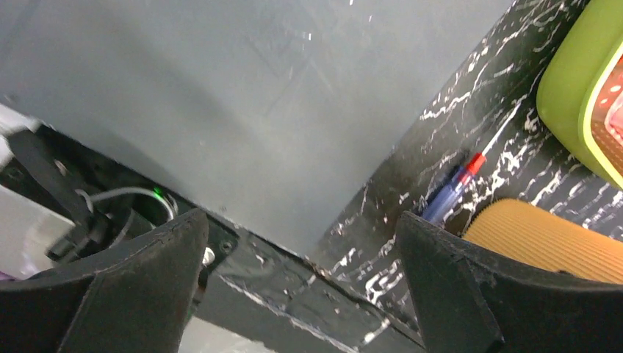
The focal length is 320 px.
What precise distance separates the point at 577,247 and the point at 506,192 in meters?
0.119

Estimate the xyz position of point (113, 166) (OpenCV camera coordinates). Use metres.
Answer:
(-0.162, -0.011, 0.265)

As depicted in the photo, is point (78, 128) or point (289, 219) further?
point (289, 219)

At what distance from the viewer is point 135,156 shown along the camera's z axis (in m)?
0.232

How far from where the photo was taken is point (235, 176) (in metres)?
0.262

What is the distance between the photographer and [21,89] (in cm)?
19.6

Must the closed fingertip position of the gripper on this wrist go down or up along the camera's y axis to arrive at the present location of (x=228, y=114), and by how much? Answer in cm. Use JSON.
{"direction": "up", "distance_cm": 6.7}

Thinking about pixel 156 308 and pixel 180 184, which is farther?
pixel 180 184

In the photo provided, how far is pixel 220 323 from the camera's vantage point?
376 mm

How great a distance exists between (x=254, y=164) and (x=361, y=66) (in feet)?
0.390

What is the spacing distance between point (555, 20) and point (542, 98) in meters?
0.086

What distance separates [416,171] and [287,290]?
0.703ft

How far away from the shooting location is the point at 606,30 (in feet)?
1.031

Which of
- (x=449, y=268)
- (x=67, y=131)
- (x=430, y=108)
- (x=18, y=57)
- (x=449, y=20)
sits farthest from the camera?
(x=430, y=108)

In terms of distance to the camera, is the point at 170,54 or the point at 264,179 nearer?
the point at 170,54

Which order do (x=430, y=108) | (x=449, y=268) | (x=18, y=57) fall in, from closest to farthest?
1. (x=449, y=268)
2. (x=18, y=57)
3. (x=430, y=108)

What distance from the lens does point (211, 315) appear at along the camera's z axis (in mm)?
367

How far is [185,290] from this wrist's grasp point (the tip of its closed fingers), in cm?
5.8

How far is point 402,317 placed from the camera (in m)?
0.484

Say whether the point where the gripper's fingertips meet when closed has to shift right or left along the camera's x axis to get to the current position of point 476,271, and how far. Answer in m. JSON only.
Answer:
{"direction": "right", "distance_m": 0.047}

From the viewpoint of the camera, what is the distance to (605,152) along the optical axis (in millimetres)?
368

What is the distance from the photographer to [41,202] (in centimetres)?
26.3

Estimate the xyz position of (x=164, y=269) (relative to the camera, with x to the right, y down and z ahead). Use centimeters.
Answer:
(-4.7, 3.0, 10.5)

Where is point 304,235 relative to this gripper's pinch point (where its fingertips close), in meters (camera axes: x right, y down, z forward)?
(0.001, 0.036, 0.157)

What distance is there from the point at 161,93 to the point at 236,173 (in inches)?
3.19

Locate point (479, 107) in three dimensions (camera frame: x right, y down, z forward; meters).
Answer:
(0.204, -0.085, 0.370)

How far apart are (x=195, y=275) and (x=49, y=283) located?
0.243ft
